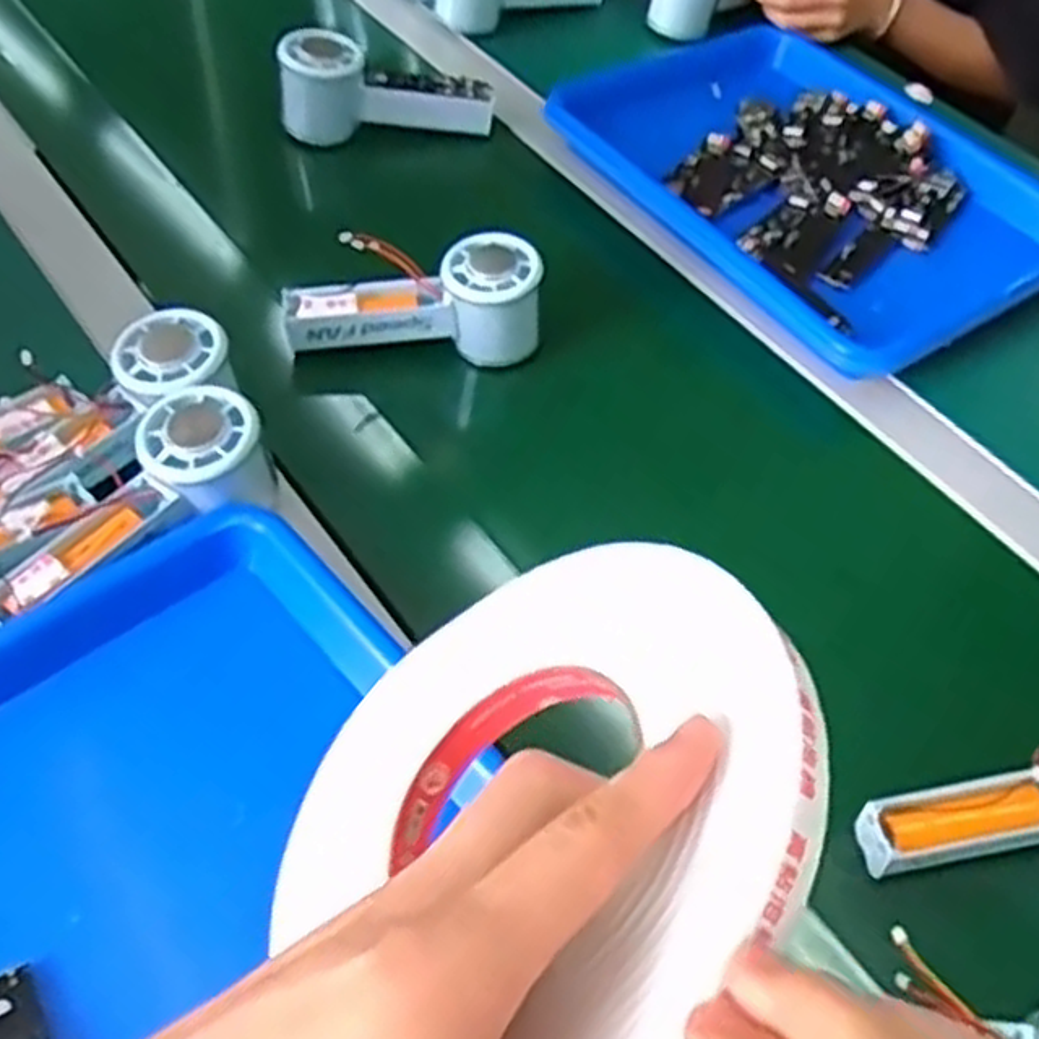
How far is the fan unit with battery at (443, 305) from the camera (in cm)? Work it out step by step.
Edges: (280, 294), (539, 312)
Real size: about 15.5 cm
Apparent size = sqrt((539 - 280)^2 + (312 - 294)^2) = 260 px
Focal length: about 1070 px
Distance = focal length * real size / apparent size = 1070 * 15.5 / 260 = 63.8 cm
